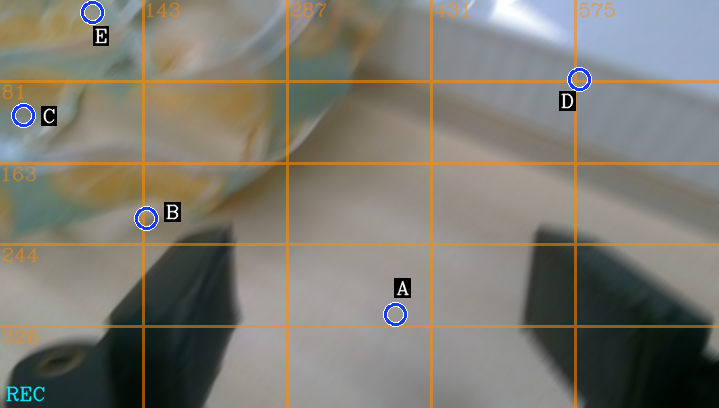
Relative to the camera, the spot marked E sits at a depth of 23.2 cm.
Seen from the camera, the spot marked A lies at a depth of 14.7 cm.
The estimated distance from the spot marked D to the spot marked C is 21.9 cm.
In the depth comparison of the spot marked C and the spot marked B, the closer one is the spot marked B.
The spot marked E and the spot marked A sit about 20.7 cm from each other.
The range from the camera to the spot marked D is 16.9 cm.
